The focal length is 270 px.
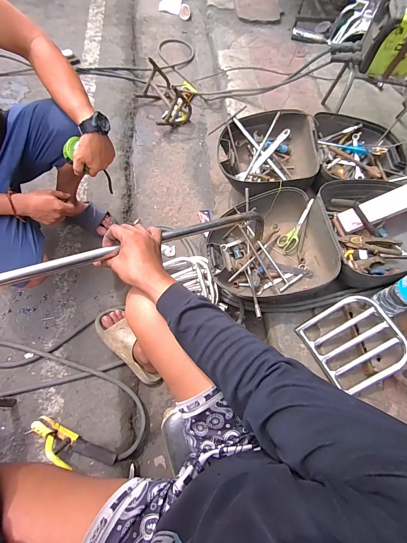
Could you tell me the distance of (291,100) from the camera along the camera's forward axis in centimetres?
141.2

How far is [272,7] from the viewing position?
184.6 centimetres

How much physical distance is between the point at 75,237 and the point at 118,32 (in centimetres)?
156.9

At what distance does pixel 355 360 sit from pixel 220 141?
36.82 inches

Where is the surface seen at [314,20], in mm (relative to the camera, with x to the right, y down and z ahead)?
(703, -1581, 1731)

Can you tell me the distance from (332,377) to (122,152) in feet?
4.29

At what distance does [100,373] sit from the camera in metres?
0.88

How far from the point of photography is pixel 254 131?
1209 millimetres

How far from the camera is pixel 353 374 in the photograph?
84.4 cm

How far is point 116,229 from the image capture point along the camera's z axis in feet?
1.57

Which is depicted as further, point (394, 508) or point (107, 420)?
point (107, 420)

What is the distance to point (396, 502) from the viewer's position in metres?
0.18

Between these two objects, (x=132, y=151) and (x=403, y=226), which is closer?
(x=403, y=226)

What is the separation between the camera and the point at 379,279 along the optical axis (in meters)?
0.84

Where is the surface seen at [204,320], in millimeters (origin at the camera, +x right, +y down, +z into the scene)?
(2, 76, 424)

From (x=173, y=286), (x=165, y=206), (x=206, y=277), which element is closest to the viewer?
(x=173, y=286)

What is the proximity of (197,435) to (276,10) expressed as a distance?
2509 mm

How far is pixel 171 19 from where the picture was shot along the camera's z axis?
195.1cm

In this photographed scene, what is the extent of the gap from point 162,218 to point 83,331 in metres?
0.58

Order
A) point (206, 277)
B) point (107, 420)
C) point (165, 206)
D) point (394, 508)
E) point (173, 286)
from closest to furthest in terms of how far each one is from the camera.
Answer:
point (394, 508)
point (173, 286)
point (107, 420)
point (206, 277)
point (165, 206)

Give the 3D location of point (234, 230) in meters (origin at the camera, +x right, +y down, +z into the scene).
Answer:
(0.117, -0.155, 1.030)

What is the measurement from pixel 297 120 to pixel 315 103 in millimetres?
364

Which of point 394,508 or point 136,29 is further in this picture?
point 136,29
